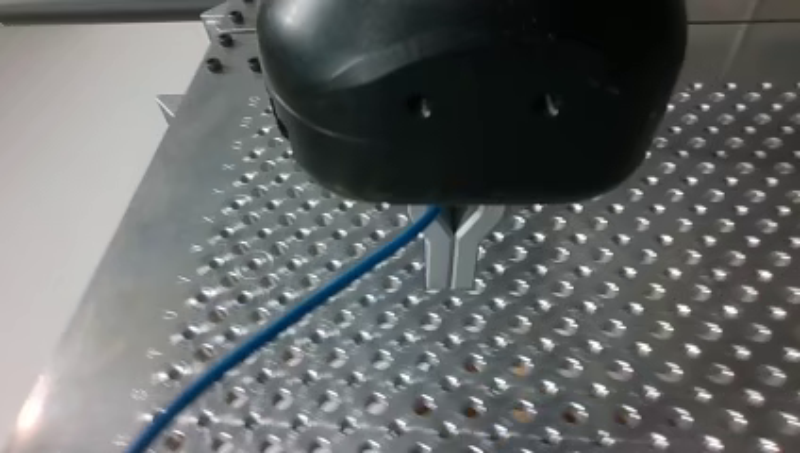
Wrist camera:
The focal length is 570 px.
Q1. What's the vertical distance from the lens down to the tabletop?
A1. The camera is 22.7 centimetres above the tabletop.

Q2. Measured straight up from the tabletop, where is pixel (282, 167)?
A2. Pixel (282, 167) is 0.0 centimetres above the tabletop.

